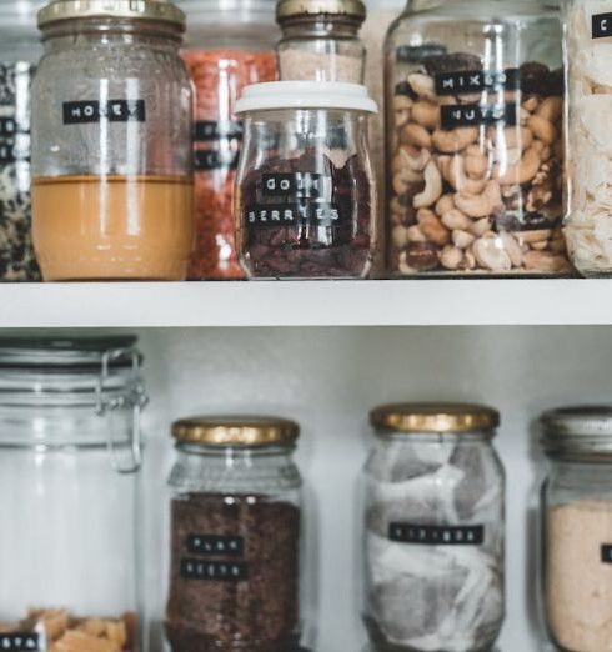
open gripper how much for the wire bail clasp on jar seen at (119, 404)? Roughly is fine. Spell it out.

Three centimetres.

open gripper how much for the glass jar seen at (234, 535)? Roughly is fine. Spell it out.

Seven centimetres.

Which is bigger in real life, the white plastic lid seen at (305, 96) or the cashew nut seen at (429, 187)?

The white plastic lid.

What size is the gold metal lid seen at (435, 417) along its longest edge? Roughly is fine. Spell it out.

Seven centimetres.

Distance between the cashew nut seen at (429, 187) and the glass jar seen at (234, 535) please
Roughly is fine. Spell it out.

Twenty centimetres.

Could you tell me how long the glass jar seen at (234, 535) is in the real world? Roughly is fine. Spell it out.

Twelve centimetres.

